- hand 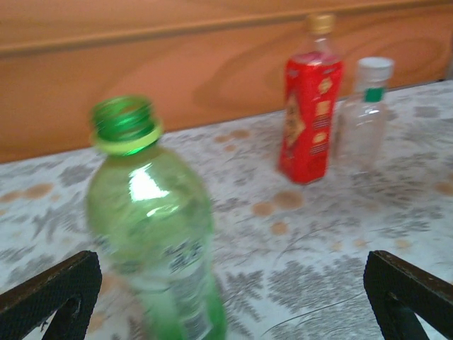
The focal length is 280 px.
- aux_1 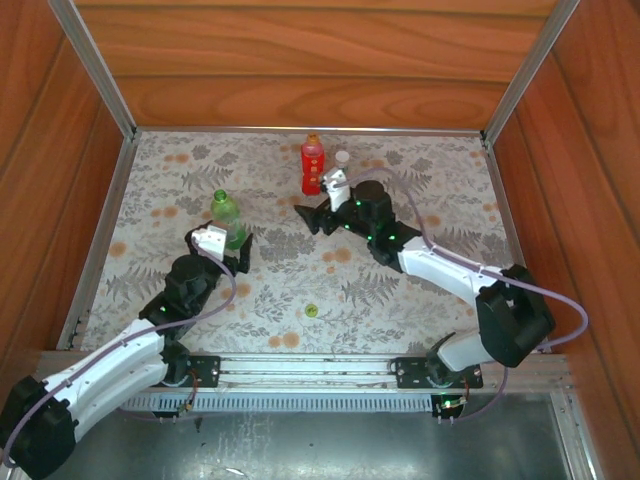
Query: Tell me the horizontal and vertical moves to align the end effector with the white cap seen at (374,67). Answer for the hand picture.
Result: Right by 17.4 cm; up by 3.5 cm
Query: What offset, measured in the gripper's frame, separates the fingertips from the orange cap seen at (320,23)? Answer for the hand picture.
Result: Right by 9.7 cm; up by 8.2 cm; forward by 26.6 cm
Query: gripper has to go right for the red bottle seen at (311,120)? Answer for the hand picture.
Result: Yes
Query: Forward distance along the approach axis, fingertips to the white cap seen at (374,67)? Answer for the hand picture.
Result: About 28.1 cm
